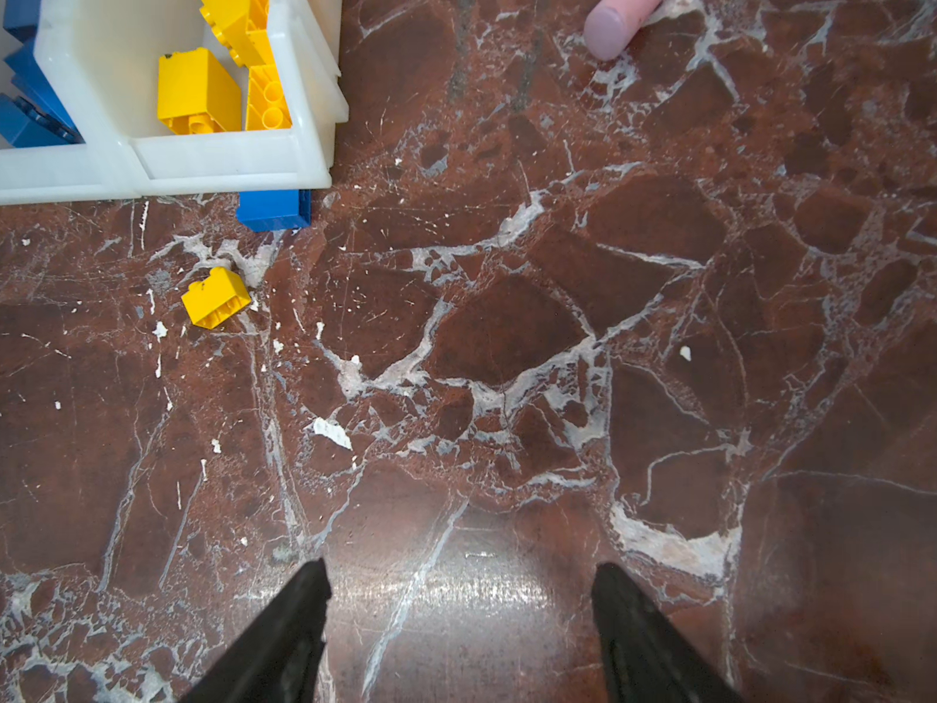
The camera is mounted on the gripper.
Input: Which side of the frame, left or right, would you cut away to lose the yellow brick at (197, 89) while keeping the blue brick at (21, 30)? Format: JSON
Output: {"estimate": "right"}
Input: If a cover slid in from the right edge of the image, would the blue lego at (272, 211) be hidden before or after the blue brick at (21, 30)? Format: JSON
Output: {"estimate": "before"}
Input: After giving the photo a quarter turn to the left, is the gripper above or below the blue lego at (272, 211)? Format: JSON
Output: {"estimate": "above"}
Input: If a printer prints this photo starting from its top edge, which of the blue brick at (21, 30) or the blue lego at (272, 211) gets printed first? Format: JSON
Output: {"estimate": "the blue brick"}
